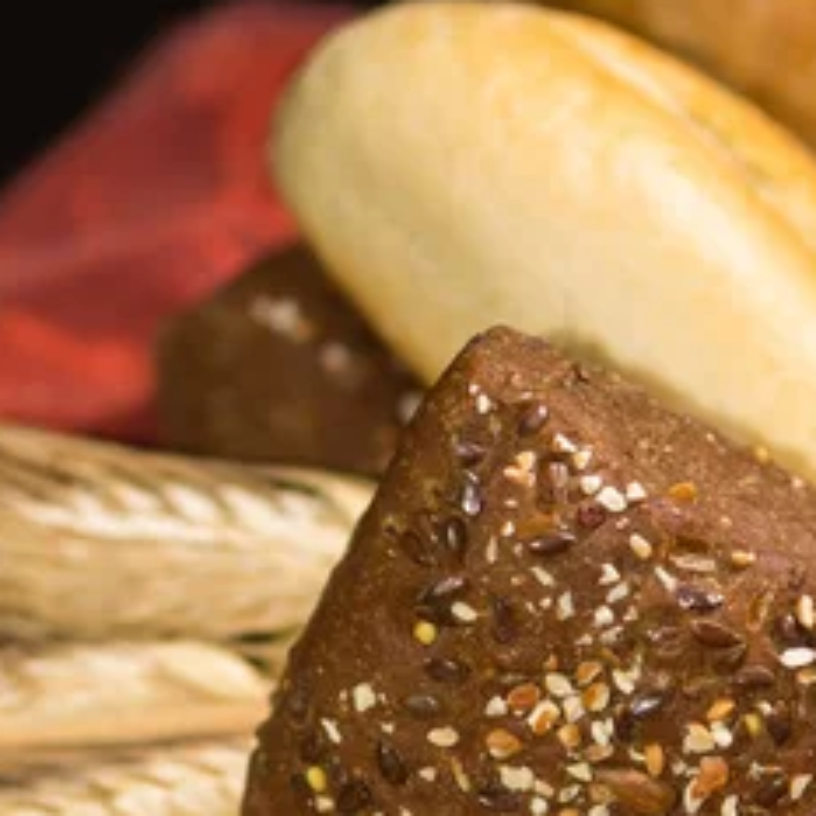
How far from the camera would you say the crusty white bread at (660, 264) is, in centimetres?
That's 46.9cm.

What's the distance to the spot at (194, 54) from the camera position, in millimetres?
686mm, roughly.

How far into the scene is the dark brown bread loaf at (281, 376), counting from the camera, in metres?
Close to 0.535m.

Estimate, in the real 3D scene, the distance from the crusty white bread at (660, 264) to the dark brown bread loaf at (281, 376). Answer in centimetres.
About 9.0cm, straight-line.

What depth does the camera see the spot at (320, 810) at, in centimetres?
It's roughly 43.3cm from the lens.

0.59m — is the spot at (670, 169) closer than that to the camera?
Yes

